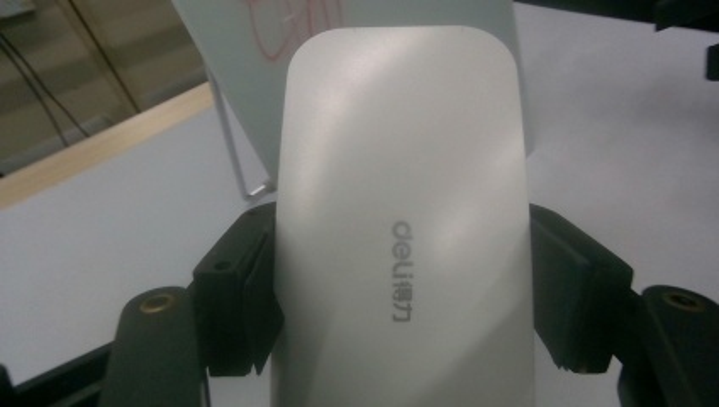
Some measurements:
The z-distance from the camera to the surface at (399, 175) is 8.2 cm.
In the depth comparison of the surface at (384, 372) and the surface at (272, 148), the closer one is the surface at (384, 372).
Given the surface at (553, 19) and the surface at (689, 119), the farther one from the lens is the surface at (553, 19).
From the viewpoint of this photo, the surface at (268, 231) is 8.3 cm away.
Relative to the camera, the surface at (502, 206) sits at a depth of 8.2 cm.
